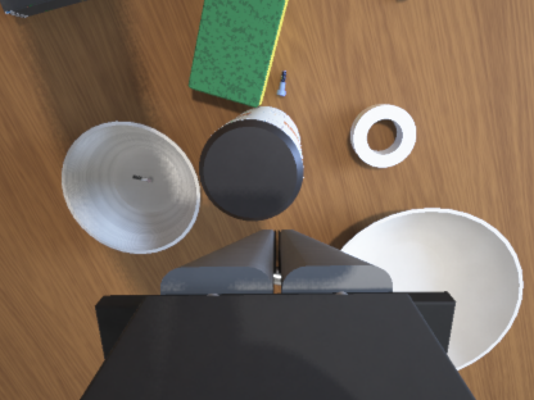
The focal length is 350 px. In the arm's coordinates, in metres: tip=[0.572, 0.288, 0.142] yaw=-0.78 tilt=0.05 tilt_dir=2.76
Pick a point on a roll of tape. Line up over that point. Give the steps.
Roll of tape: at (399, 142)
Going straight down, the gripper lands at: (281, 192)
Gap right in the picture ≈ 0.103 m
Gap up in the picture ≈ 0.014 m
Picture right, in the arm's axes = (cos(yaw), sin(yaw)) = (cos(-0.78), sin(-0.78)) = (0.711, -0.703)
Picture up, in the arm's axes = (-sin(yaw), cos(yaw)) = (0.703, 0.711)
Move = gap right × picture right + gap up × picture up = 0.103 × (0.711, -0.703) + 0.014 × (0.703, 0.711) = (0.083, -0.062) m
Goal = tip + move = (0.572, 0.288) + (0.083, -0.062) = (0.655, 0.226) m
Length of the move = √(0.083² + (-0.062)²) = 0.104 m
Lined up before moving (within 0.02 m)? 0.104 ≥ 0.02, so no
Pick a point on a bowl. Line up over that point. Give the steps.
Bowl: at (129, 199)
Going straight down, the gripper lands at: (281, 192)
Gap right in the picture ≈ -0.155 m
Gap up in the picture ≈ -0.045 m
Picture right, in the arm's axes = (cos(yaw), sin(yaw)) = (cos(-0.78), sin(-0.78)) = (0.711, -0.703)
Picture up, in the arm's axes = (-sin(yaw), cos(yaw)) = (0.703, 0.711)
Move = gap right × picture right + gap up × picture up = -0.155 × (0.711, -0.703) + (-0.045) × (0.703, 0.711) = (-0.142, 0.077) m
Goal = tip + move = (0.572, 0.288) + (-0.142, 0.077) = (0.430, 0.365) m
Length of the move = √((-0.142)² + 0.077²) = 0.162 m
Lined up before moving (within 0.02 m)? 0.162 ≥ 0.02, so no
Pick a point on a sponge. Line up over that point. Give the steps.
Sponge: at (238, 36)
Going straight down, the gripper lands at: (281, 192)
Gap right in the picture ≈ -0.036 m
Gap up in the picture ≈ 0.099 m
Picture right, in the arm's axes = (cos(yaw), sin(yaw)) = (cos(-0.78), sin(-0.78)) = (0.711, -0.703)
Picture up, in the arm's axes = (-sin(yaw), cos(yaw)) = (0.703, 0.711)
Move = gap right × picture right + gap up × picture up = -0.036 × (0.711, -0.703) + 0.099 × (0.703, 0.711) = (0.044, 0.096) m
Goal = tip + move = (0.572, 0.288) + (0.044, 0.096) = (0.616, 0.384) m
Length of the move = √(0.044² + 0.096²) = 0.106 m
Lined up before moving (within 0.02 m)? 0.106 ≥ 0.02, so no
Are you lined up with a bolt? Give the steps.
Bolt: at (283, 83)
Going straight down, the gripper lands at: (281, 192)
Gap right in the picture ≈ -0.002 m
Gap up in the picture ≈ 0.064 m
Picture right, in the arm's axes = (cos(yaw), sin(yaw)) = (cos(-0.78), sin(-0.78)) = (0.711, -0.703)
Picture up, in the arm's axes = (-sin(yaw), cos(yaw)) = (0.703, 0.711)
Move = gap right × picture right + gap up × picture up = -0.002 × (0.711, -0.703) + 0.064 × (0.703, 0.711) = (0.044, 0.047) m
Goal = tip + move = (0.572, 0.288) + (0.044, 0.047) = (0.616, 0.335) m
Length of the move = √(0.044² + 0.047²) = 0.064 m
Lined up (within 0.02 m)? 0.064 ≥ 0.02, so no
